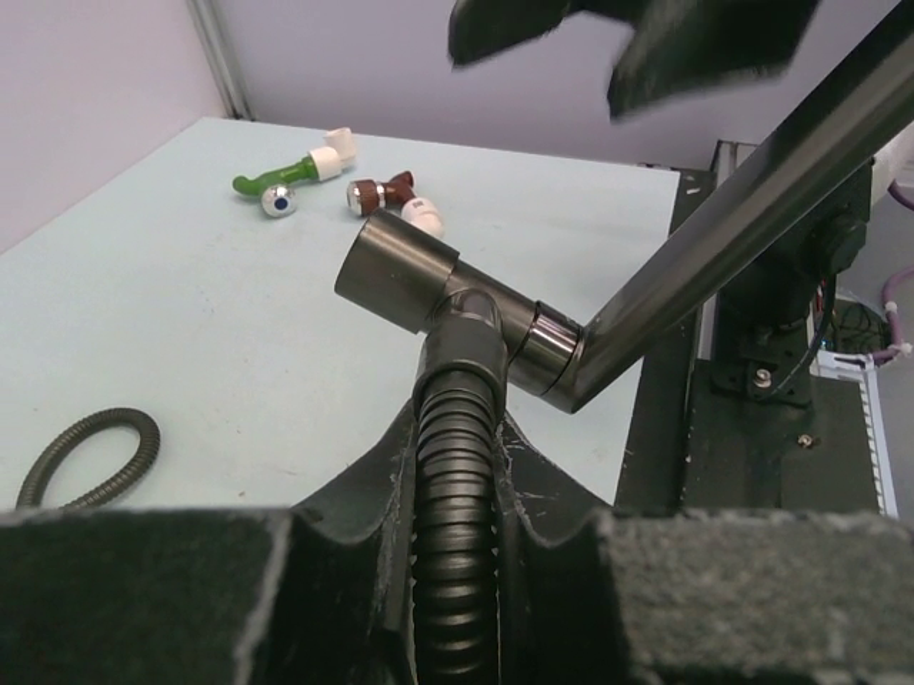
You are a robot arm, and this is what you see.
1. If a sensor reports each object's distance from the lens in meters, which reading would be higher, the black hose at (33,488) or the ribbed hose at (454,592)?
the black hose
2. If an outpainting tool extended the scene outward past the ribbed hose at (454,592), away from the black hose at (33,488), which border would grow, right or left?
right
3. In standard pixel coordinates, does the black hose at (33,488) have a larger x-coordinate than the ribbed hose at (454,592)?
no
